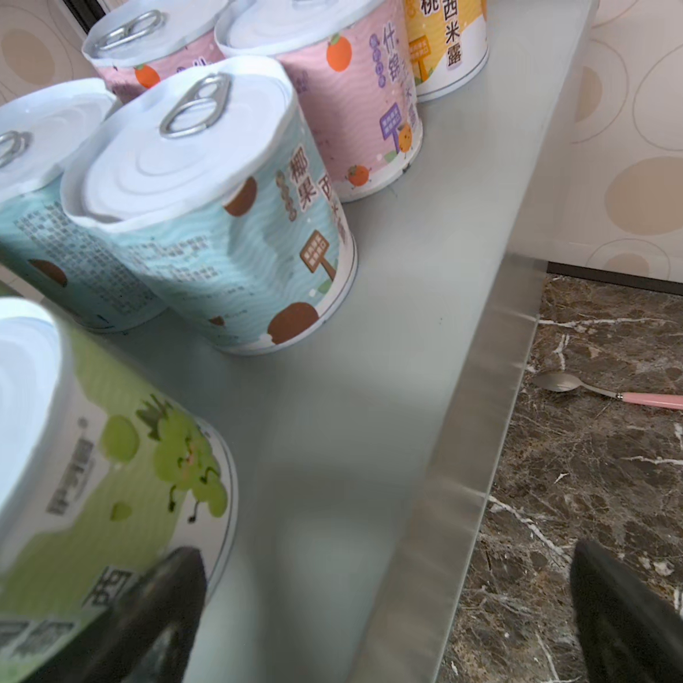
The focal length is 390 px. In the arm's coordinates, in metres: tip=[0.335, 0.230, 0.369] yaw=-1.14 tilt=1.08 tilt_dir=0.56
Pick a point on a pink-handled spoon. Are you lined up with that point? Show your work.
Pink-handled spoon: at (630, 396)
Where the gripper would land if it went straight down: (388, 569)
Gap right in the image ≈ 0.212 m
Gap up in the image ≈ 0.191 m
Image right, in the arm's axes = (cos(yaw), sin(yaw)) = (cos(-1.14), sin(-1.14)) = (0.418, -0.909)
Image up, in the arm's axes = (-sin(yaw), cos(yaw)) = (0.909, 0.418)
Move = gap right × image right + gap up × image up = 0.212 × (0.418, -0.909) + 0.191 × (0.909, 0.418) = (0.262, -0.113) m
New position = tip + move = (0.335, 0.230) + (0.262, -0.113) = (0.597, 0.117) m
Length of the move = √(0.262² + (-0.113)²) = 0.285 m
Lined up (within 0.02 m)? 0.285 ≥ 0.02, so no
